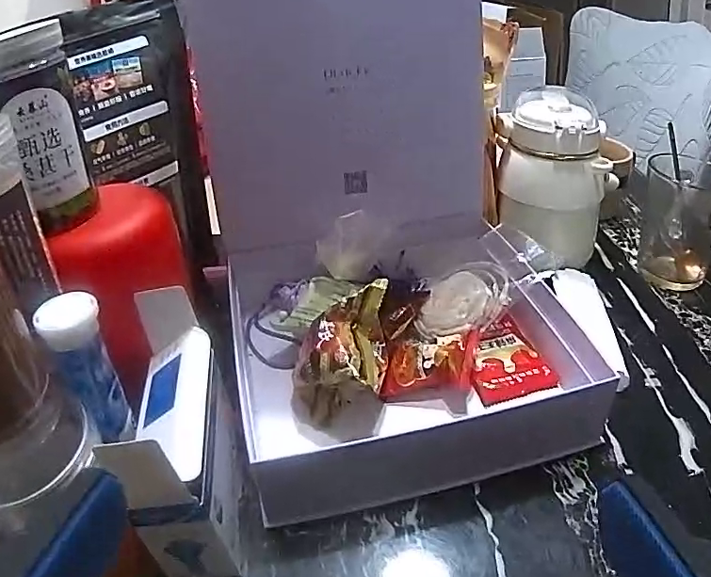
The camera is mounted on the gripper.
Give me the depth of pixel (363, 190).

Its depth is about 0.458 m.

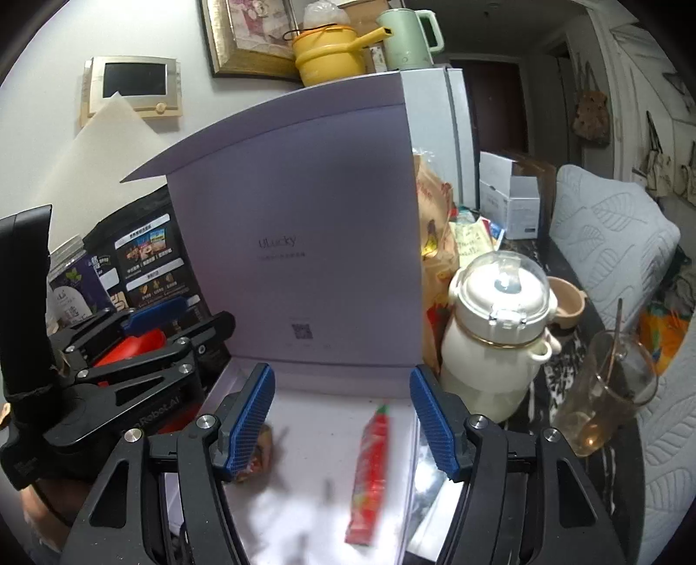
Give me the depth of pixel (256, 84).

Its depth is about 0.585 m.

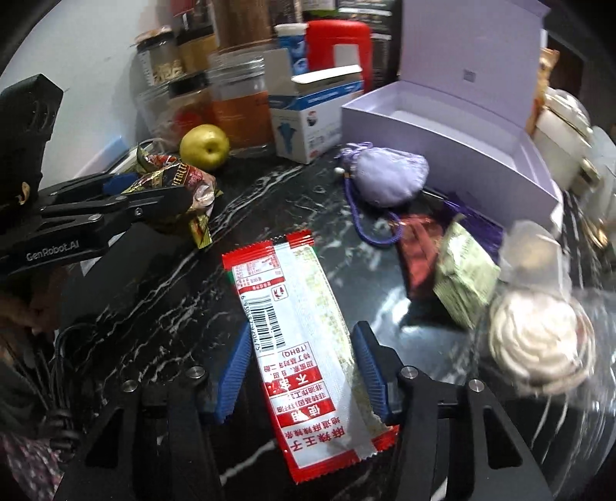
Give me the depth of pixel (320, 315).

Its depth is about 0.115 m.

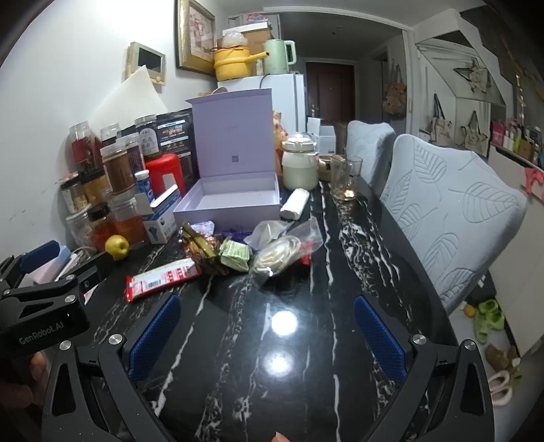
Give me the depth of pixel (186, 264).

Its depth is about 0.339 m.

